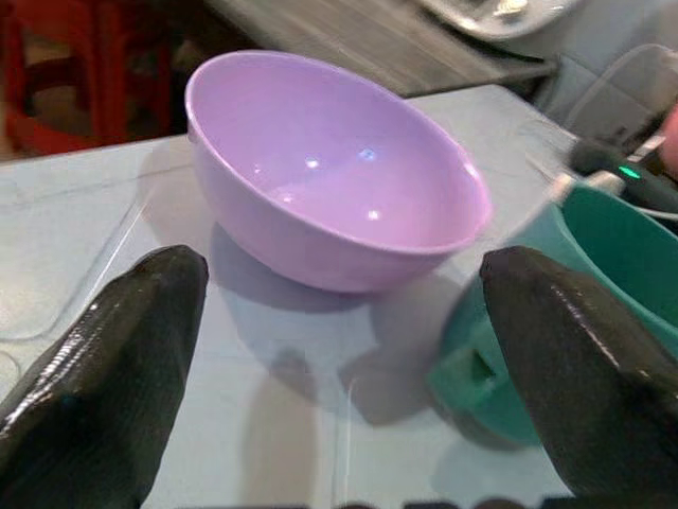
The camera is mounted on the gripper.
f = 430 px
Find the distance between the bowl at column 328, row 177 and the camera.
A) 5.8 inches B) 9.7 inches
B) 9.7 inches
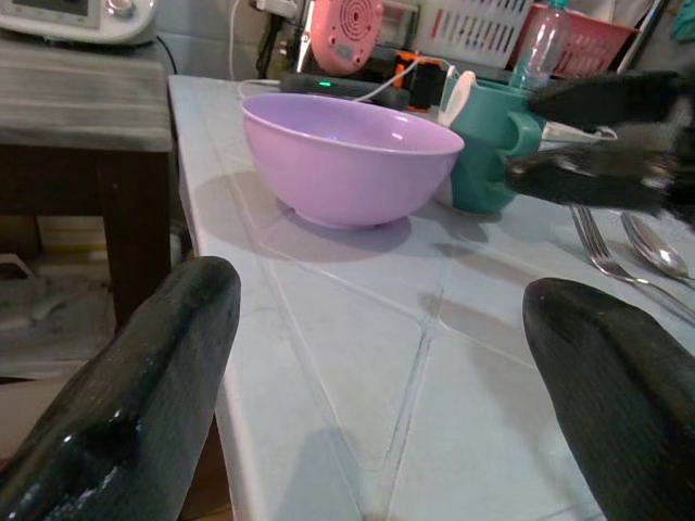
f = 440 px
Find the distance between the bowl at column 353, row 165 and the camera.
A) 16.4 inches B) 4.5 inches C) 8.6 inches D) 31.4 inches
C) 8.6 inches
